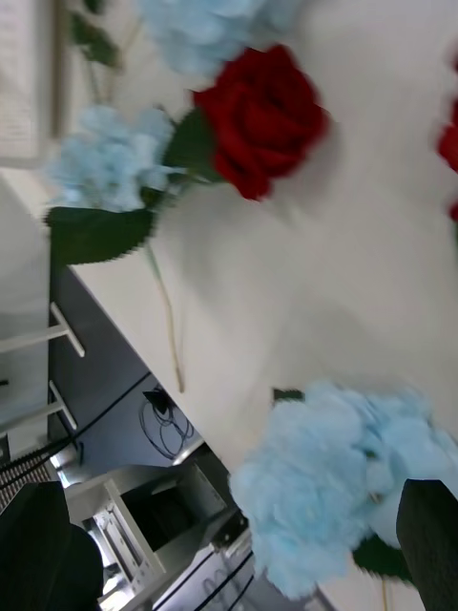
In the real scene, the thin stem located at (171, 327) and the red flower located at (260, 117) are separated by 28.7 centimeters, point to point.
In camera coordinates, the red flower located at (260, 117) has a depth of 21.9 centimeters.
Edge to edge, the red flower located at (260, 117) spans 7.5 centimeters.
